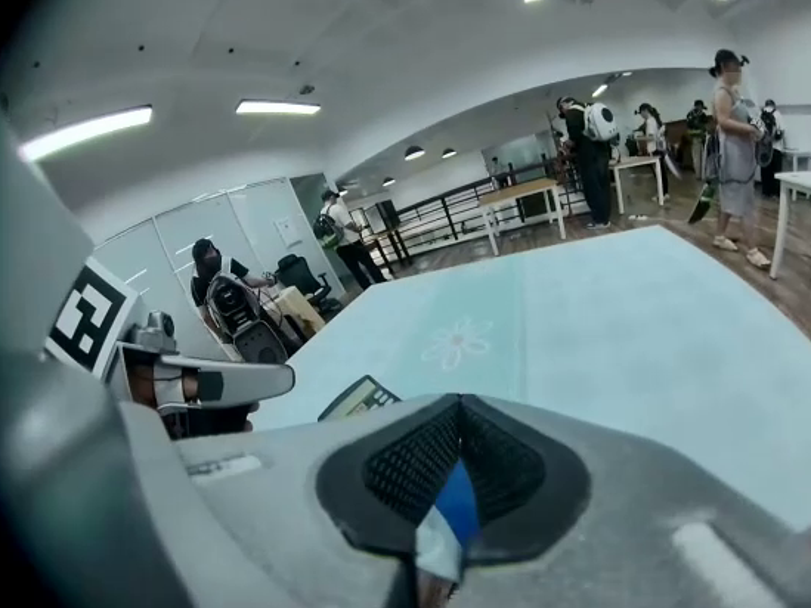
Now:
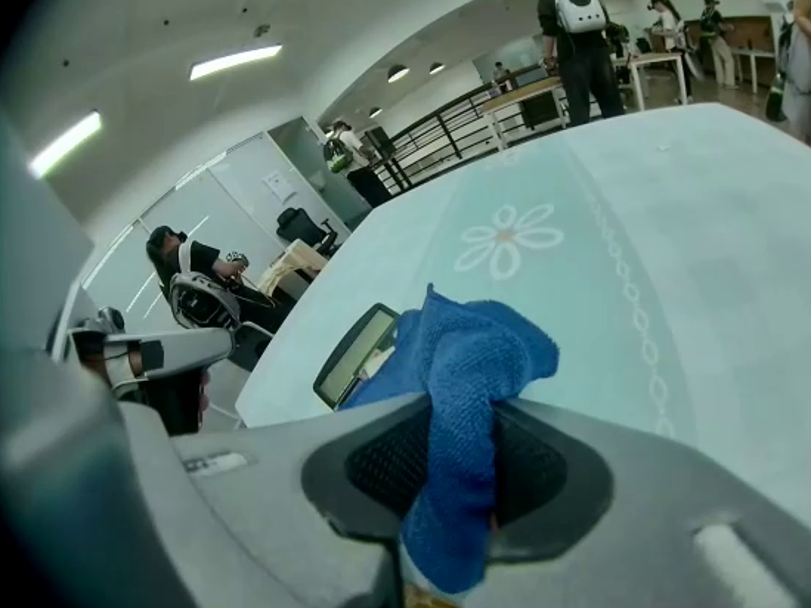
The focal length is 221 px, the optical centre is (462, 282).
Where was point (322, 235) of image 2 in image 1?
[317, 287]
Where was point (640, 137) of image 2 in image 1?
[575, 267]
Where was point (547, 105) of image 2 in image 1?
[538, 203]
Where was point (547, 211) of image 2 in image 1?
[488, 326]
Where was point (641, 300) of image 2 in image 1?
[518, 397]
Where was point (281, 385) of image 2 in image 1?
[275, 419]
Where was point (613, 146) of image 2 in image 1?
[553, 274]
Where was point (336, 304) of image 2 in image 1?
[329, 366]
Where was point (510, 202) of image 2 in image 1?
[468, 314]
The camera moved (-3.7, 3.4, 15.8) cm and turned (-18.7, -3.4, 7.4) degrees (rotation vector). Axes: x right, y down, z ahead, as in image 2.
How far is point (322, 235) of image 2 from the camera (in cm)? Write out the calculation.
Match in image 1: (317, 287)
Lens distortion: too large to triangulate
Estimated depth ≈ 268.4 cm
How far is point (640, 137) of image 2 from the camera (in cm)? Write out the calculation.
Match in image 1: (575, 267)
Lens distortion: too large to triangulate
Estimated depth ≈ 31.1 cm
